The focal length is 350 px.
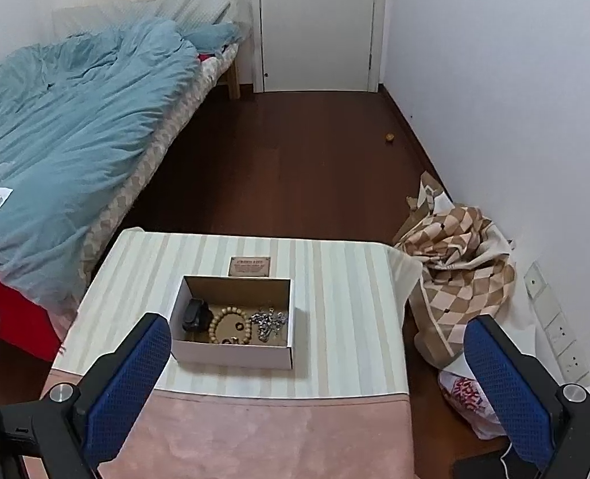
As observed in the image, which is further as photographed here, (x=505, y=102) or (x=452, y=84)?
(x=452, y=84)

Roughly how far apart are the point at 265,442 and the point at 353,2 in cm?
250.1

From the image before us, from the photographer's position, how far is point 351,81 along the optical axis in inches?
96.04

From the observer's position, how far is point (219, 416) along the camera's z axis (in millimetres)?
445

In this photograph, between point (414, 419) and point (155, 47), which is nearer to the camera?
point (414, 419)

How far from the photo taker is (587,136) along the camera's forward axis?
0.56 m

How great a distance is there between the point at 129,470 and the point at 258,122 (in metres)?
2.03

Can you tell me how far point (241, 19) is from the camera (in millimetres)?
1969

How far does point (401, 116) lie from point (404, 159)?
42.3 centimetres

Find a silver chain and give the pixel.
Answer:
[269, 320]

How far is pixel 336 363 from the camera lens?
0.50 m

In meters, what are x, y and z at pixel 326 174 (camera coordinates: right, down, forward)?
(0.149, -0.310, 1.671)

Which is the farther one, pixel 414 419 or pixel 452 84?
pixel 452 84

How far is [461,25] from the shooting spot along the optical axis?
1068mm

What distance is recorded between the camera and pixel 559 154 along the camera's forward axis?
26.13 inches

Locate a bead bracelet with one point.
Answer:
(230, 324)

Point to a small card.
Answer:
(252, 265)

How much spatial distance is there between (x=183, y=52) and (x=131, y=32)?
61.4cm

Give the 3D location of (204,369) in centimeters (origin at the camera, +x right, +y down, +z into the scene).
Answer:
(-13.9, 19.8, 49.9)

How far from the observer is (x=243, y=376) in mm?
494
